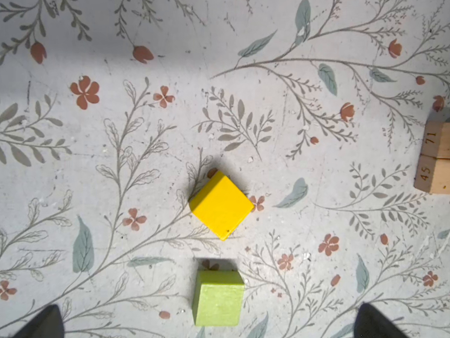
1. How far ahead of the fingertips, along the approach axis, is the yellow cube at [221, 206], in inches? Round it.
4
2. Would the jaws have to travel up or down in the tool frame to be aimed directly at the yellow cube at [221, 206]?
down
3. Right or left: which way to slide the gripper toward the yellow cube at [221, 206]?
right
